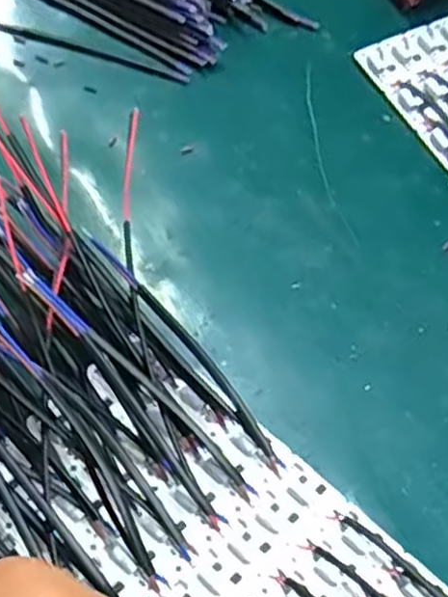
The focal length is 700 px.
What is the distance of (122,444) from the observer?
0.33 m

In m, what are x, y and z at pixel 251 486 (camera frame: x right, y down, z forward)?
(0.013, 0.089, 0.323)

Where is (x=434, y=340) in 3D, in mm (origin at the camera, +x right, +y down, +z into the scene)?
(112, 25, 378)

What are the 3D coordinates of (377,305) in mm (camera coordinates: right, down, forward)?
(83, 6, 391)

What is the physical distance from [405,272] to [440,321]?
36 millimetres

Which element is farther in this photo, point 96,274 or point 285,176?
point 285,176

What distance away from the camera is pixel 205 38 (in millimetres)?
490

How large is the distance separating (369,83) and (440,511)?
11.01 inches

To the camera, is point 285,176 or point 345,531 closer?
point 345,531

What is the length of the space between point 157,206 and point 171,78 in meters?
0.10

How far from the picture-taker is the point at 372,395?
358mm

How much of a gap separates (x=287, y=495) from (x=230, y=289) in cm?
12.1

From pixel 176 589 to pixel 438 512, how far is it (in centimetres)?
13.1

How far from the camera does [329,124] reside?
18.22 inches

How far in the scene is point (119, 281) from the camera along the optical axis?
32.6 cm

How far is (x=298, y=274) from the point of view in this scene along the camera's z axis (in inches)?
15.69

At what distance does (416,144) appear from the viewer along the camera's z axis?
1.511 ft

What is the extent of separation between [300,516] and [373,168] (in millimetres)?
225

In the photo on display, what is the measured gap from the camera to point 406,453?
340mm

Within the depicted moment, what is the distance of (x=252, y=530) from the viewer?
310mm
